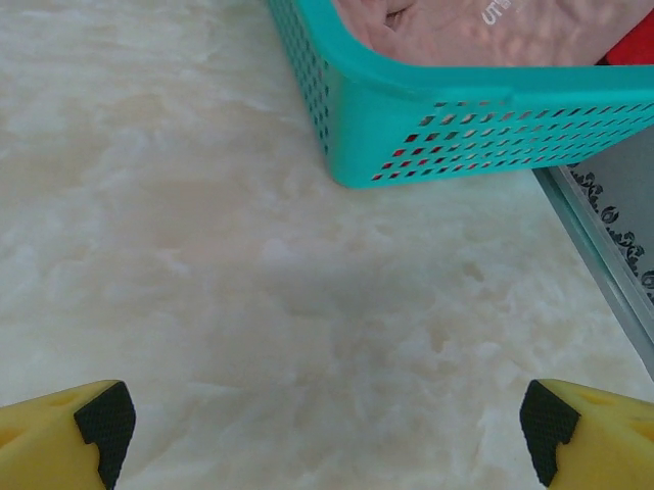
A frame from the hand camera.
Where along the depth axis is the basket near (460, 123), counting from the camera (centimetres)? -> 17.7 cm
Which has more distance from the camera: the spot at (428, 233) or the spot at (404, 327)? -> The spot at (428, 233)
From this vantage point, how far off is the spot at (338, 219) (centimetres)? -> 22.3 cm
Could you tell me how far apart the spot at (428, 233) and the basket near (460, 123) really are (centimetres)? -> 7.2 cm
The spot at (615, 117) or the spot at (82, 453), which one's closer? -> The spot at (82, 453)
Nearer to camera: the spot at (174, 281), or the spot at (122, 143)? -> The spot at (174, 281)
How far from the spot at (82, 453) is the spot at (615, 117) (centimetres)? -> 26.5 cm
